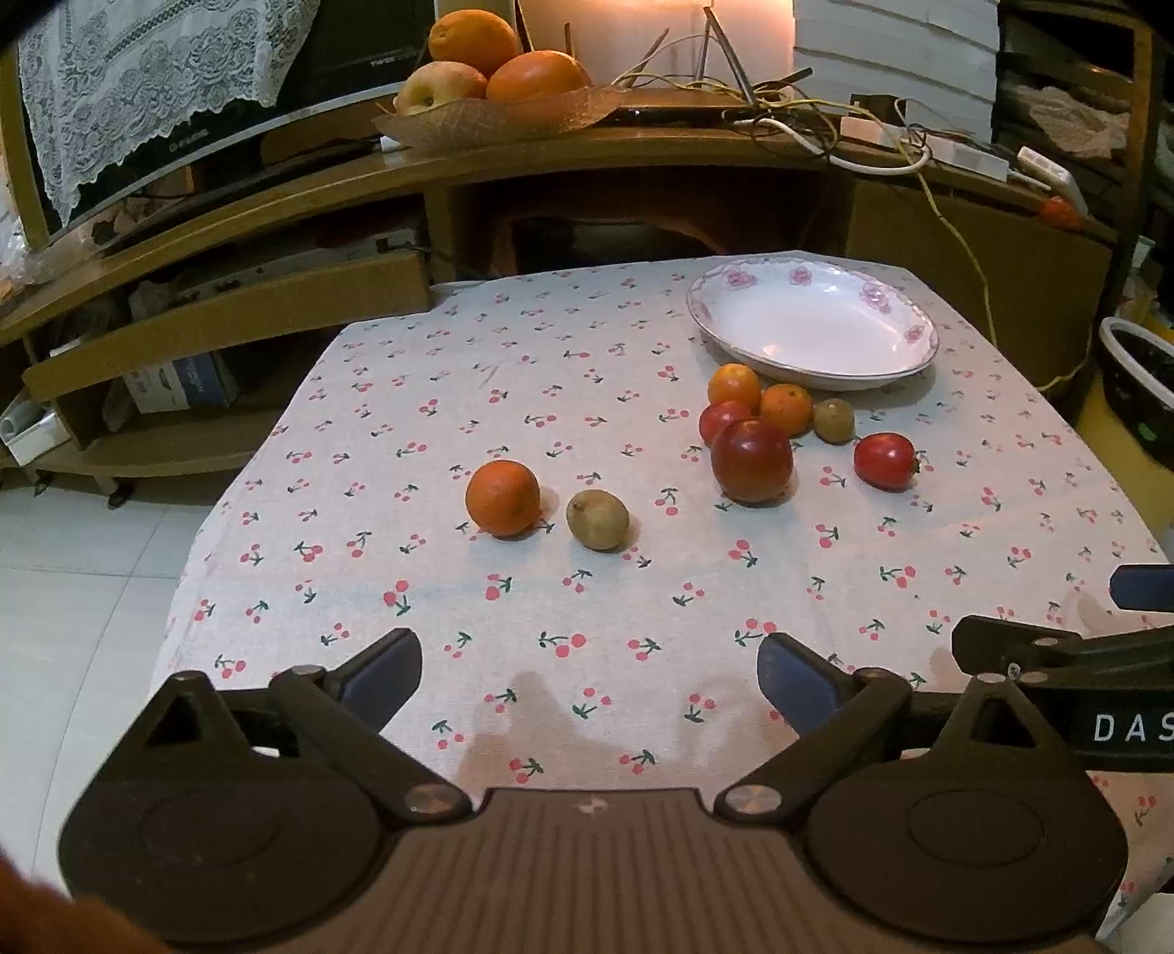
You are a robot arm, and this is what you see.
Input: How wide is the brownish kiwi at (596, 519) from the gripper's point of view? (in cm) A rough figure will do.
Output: About 3 cm, judging by the image.
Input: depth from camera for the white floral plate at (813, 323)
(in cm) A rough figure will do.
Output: About 37 cm.
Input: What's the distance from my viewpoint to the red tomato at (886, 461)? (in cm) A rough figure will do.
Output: Somewhere near 25 cm.
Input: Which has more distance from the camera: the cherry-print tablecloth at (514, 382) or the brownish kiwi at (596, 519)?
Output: It would be the cherry-print tablecloth.
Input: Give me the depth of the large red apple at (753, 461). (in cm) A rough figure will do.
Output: 24 cm.
